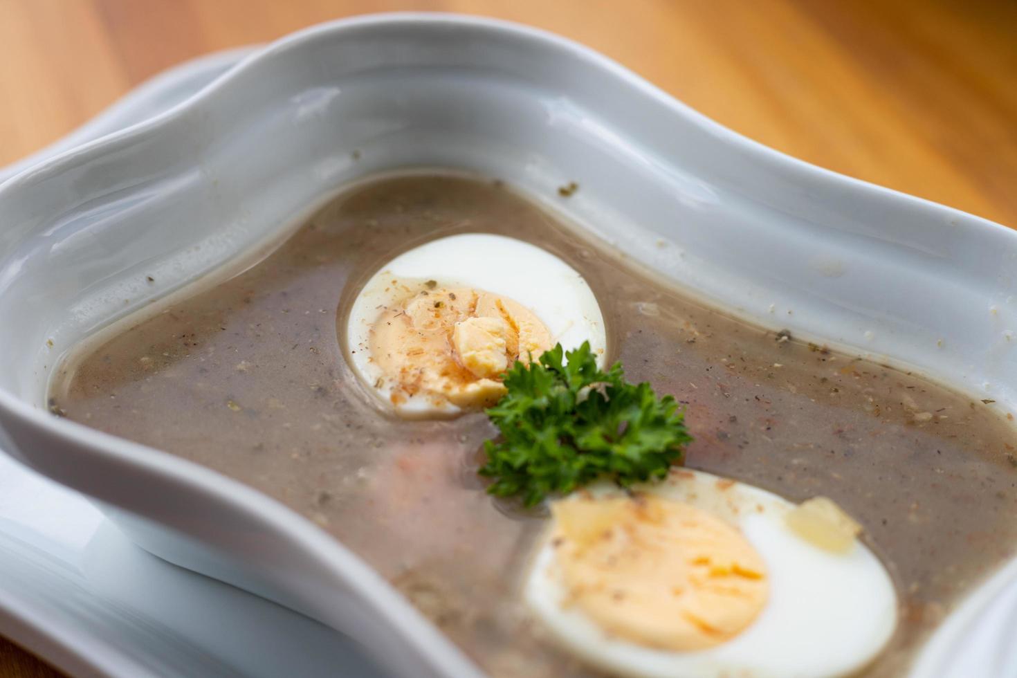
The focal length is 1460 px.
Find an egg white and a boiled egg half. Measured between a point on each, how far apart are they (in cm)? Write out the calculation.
Egg white: pixel (487, 275), depth ≈ 27.4 cm
Boiled egg half: pixel (464, 320), depth ≈ 26.4 cm
Gap across the image ≈ 0.9 cm
Depth gap = 27.4 − 26.4 = 1.0 cm
Straight-line distance = √(gap across the image² + depth gap²) = √(0.9² + 1.0²) = 1.3 cm
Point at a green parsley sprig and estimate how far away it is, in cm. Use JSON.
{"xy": [578, 429], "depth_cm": 23.6}
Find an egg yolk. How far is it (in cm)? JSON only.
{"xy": [657, 570], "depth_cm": 21.7}
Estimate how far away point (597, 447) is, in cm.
23.1
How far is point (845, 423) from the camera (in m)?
0.257
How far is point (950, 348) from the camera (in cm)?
26.2
